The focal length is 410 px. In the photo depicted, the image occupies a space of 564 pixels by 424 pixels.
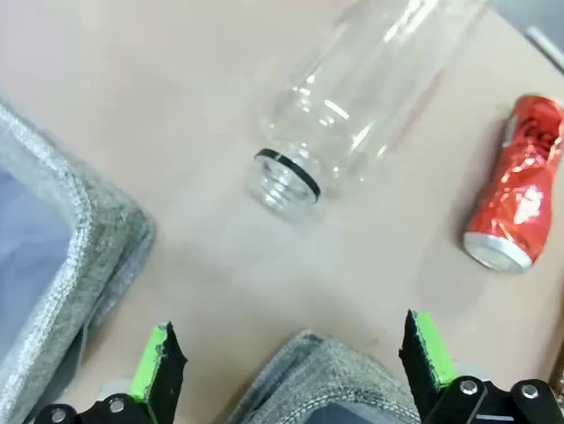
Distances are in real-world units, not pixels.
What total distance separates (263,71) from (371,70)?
69 mm

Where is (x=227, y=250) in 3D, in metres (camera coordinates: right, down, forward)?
(-0.032, 0.022, 0.238)

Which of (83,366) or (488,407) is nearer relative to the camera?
(488,407)

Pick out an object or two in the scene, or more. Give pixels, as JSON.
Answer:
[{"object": "clear bottle", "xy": [374, 79]}]

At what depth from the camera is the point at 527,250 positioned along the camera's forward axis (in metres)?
0.219

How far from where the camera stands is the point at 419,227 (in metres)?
0.244

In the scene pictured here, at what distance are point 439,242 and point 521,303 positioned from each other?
74 millimetres

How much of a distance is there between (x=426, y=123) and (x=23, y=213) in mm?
283

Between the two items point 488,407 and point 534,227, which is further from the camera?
point 534,227

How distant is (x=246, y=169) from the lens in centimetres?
24.5

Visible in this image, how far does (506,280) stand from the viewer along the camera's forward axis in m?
0.239

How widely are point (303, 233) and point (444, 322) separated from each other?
0.339ft

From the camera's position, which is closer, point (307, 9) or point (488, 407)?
point (488, 407)

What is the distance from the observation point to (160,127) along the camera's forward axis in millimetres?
247

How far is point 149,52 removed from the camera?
25.4 cm

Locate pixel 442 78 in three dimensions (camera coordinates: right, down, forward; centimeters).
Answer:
(11.4, -9.7, 26.8)

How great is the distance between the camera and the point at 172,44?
25.5 centimetres

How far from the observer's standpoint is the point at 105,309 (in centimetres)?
23.3
